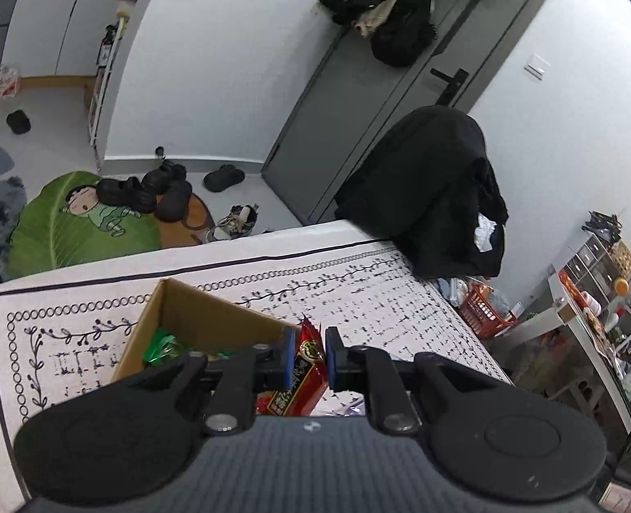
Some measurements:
Which is farther out, pixel <477, 402> or the green packet at pixel <161, 344>? The green packet at pixel <161, 344>
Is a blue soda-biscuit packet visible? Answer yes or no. No
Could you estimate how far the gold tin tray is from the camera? Not visible
Is pixel <464, 278> in excess of 42 cm from the lens? Answer yes or no. Yes
cardboard box visible? Answer yes or no. Yes
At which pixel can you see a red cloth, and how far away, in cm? Not in view
I want to know how far the patterned white cloth at pixel <355, 287> is from the camera. 51.1 cm
